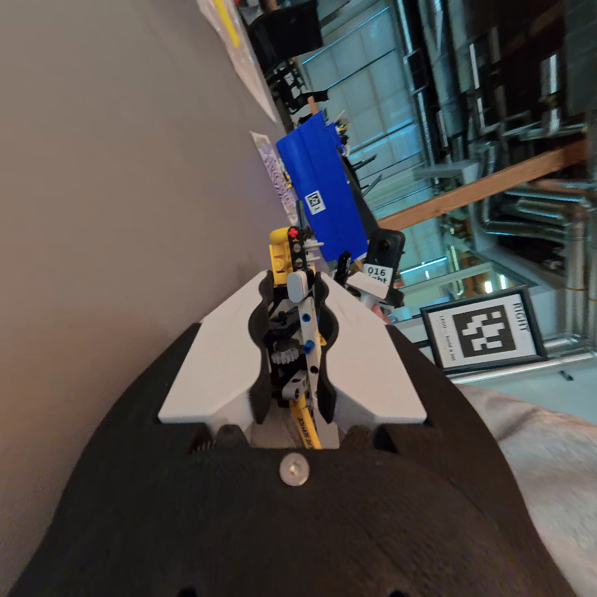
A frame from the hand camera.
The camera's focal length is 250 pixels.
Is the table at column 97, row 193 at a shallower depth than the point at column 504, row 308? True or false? true
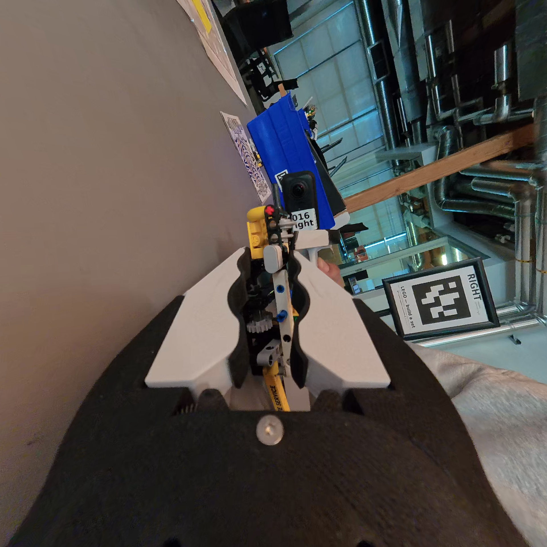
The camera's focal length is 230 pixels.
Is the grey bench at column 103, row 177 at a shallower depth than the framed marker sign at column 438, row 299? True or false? true
